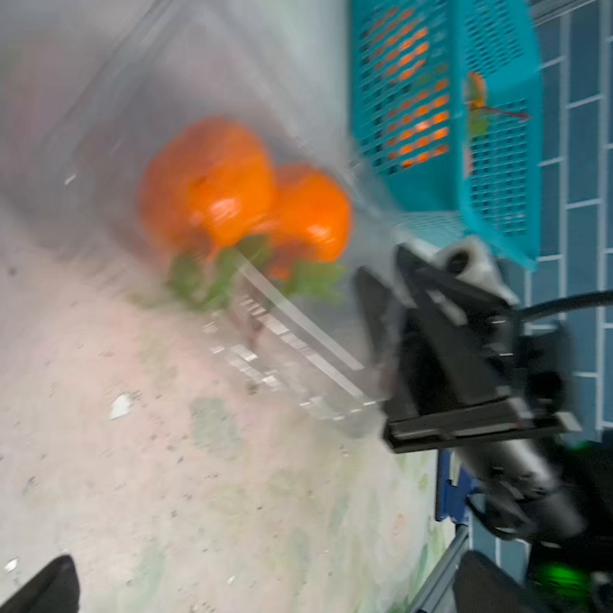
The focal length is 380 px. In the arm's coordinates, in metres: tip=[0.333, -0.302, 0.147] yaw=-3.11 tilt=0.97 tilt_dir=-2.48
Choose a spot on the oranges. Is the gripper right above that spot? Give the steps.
Oranges: pixel (212, 178)
Where the gripper would land: (54, 461)
Gap right in the image ≈ 0.034 m
Gap up in the image ≈ 0.117 m
Image right, in the arm's axes = (cos(yaw), sin(yaw)) = (cos(-3.11), sin(-3.11)) = (-1.000, -0.032)
Image up, in the arm's axes = (-sin(yaw), cos(yaw)) = (0.032, -1.000)
Move = gap right × image right + gap up × image up = 0.034 × (-1.000, -0.032) + 0.117 × (0.032, -1.000) = (-0.030, -0.118) m
New position = tip + move = (0.333, -0.302) + (-0.030, -0.118) = (0.303, -0.420) m
Length of the move = √((-0.030)² + (-0.118)²) = 0.122 m
Lined up (within 0.02 m)? 0.122 ≥ 0.02, so no
